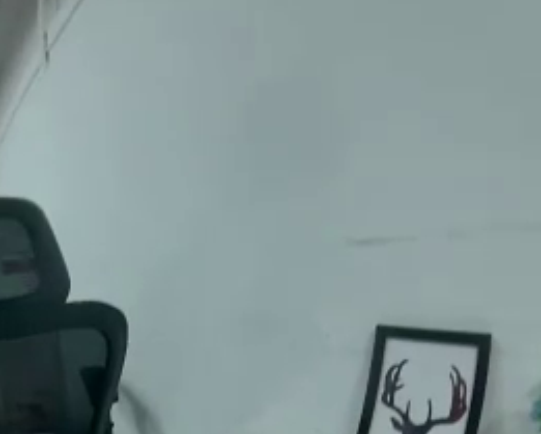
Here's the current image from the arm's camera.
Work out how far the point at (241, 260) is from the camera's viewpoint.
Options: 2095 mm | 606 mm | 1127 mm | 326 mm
606 mm
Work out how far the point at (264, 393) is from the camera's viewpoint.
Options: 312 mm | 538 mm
538 mm
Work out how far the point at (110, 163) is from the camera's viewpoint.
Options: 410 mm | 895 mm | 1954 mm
895 mm
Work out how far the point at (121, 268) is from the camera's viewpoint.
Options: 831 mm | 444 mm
831 mm
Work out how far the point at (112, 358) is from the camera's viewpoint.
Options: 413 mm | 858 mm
413 mm
